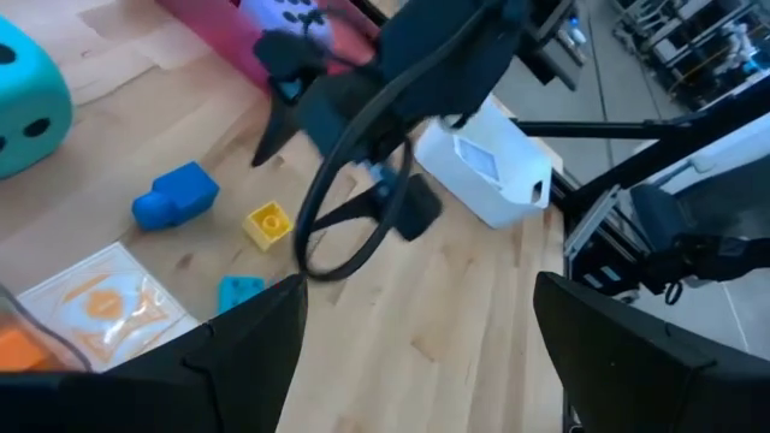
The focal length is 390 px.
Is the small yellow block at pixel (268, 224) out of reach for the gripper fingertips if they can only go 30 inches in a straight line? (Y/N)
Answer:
N
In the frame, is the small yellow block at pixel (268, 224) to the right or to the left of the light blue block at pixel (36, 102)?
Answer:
right
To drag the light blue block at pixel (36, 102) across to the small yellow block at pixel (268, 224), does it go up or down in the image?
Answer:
down
